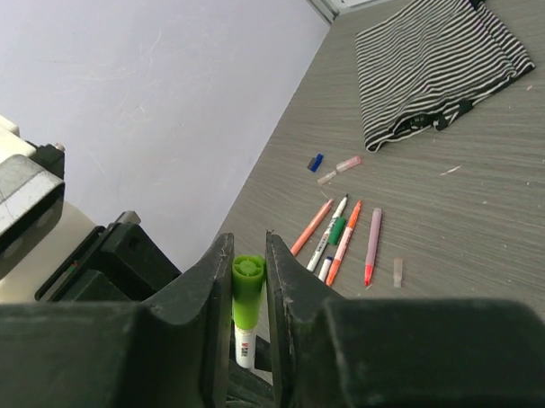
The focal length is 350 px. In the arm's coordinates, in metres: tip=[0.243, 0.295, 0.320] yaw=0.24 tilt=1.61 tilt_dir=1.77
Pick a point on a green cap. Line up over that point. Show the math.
Green cap: pixel (248, 278)
Spot straight below the gripper: (500, 383)
Gap right in the picture ≈ 0.008 m, after correcting for the viewing angle (in raw pixels, the point is left of the landing spot)
Gap up in the picture ≈ -0.023 m, after correcting for the viewing angle (in raw pixels, the point is above the landing spot)
Picture right, in the arm's axes = (cos(yaw), sin(yaw)) = (cos(0.24), sin(0.24)) = (0.971, 0.238)
Picture up, in the arm's axes = (-sin(yaw), cos(yaw)) = (-0.238, 0.971)
Move = gap right × picture right + gap up × picture up = 0.008 × (0.971, 0.238) + (-0.023) × (-0.238, 0.971) = (0.013, -0.020) m
New position = tip + move = (0.243, 0.295) + (0.013, -0.020) = (0.256, 0.275) m
Length of the move = √(0.013² + (-0.020)²) = 0.024 m
Lined up before the move (within 0.02 m)? 0.024 ≥ 0.02, so no
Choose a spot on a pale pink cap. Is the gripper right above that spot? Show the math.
Pale pink cap: pixel (352, 163)
Spot straight below the gripper: (500, 383)
Gap right in the picture ≈ -0.066 m
Gap up in the picture ≈ 0.325 m
Picture right, in the arm's axes = (cos(yaw), sin(yaw)) = (cos(0.24), sin(0.24)) = (0.971, 0.238)
Picture up, in the arm's axes = (-sin(yaw), cos(yaw)) = (-0.238, 0.971)
Move = gap right × picture right + gap up × picture up = -0.066 × (0.971, 0.238) + 0.325 × (-0.238, 0.971) = (-0.141, 0.300) m
New position = tip + move = (0.243, 0.295) + (-0.141, 0.300) = (0.102, 0.595) m
Length of the move = √((-0.141)² + 0.300²) = 0.331 m
Lined up (within 0.02 m)? 0.331 ≥ 0.02, so no
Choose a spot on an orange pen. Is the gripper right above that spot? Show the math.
Orange pen: pixel (342, 248)
Spot straight below the gripper: (500, 383)
Gap right in the picture ≈ -0.116 m
Gap up in the picture ≈ 0.193 m
Picture right, in the arm's axes = (cos(yaw), sin(yaw)) = (cos(0.24), sin(0.24)) = (0.971, 0.238)
Picture up, in the arm's axes = (-sin(yaw), cos(yaw)) = (-0.238, 0.971)
Move = gap right × picture right + gap up × picture up = -0.116 × (0.971, 0.238) + 0.193 × (-0.238, 0.971) = (-0.159, 0.160) m
New position = tip + move = (0.243, 0.295) + (-0.159, 0.160) = (0.084, 0.455) m
Length of the move = √((-0.159)² + 0.160²) = 0.226 m
Lined up (within 0.02 m)? 0.226 ≥ 0.02, so no
